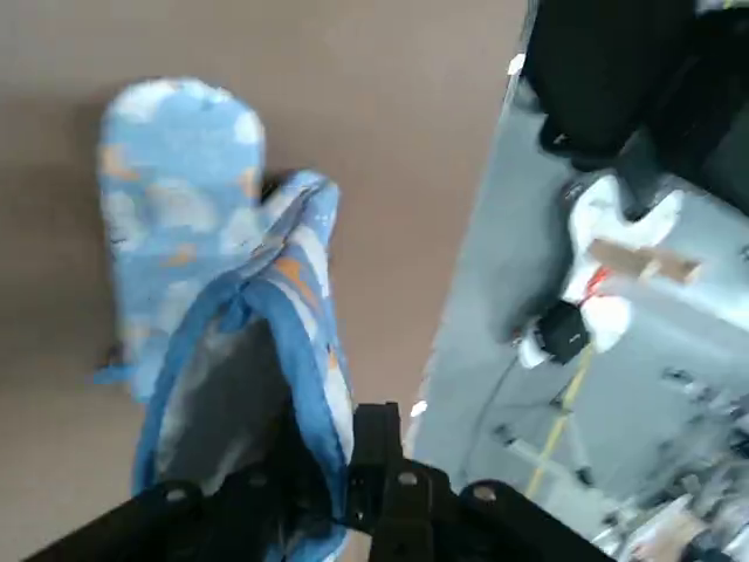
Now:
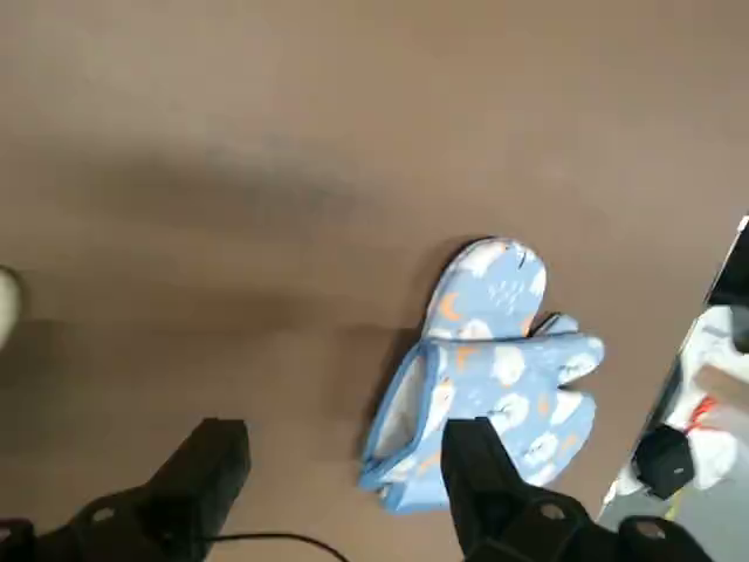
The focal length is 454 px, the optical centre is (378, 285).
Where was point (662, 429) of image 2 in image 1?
[559, 303]
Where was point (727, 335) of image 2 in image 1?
[613, 205]
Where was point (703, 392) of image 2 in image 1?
[597, 263]
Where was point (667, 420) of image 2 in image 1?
[564, 295]
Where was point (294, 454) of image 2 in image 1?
out of view
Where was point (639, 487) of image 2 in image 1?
[544, 357]
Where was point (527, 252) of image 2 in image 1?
[215, 92]
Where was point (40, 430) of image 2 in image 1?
out of view
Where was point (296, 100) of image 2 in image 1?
out of view
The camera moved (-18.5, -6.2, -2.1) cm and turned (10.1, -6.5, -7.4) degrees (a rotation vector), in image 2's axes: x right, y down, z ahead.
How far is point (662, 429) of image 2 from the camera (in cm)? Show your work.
In image 1: (559, 303)
Lens distortion: small
Corrected for the turn = (559, 303) rotated by (-10.1, 6.5, 7.4) degrees = (618, 417)
Shift in x = 618 - 662 = -44 px
Pixels from centre = 618 - 378 = 240 px
Depth = (focal length * move right - pixels from centre * move ahead) / shift = (454 * (-18.5) - 240 * (-2.1)) / (-44) = (-8399 - (-504)) / (-44) = -7895 / (-44) = 179.4 cm
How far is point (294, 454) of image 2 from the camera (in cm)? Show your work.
In image 1: out of view, so can't triangulate
Estimated depth: about 36.6 cm
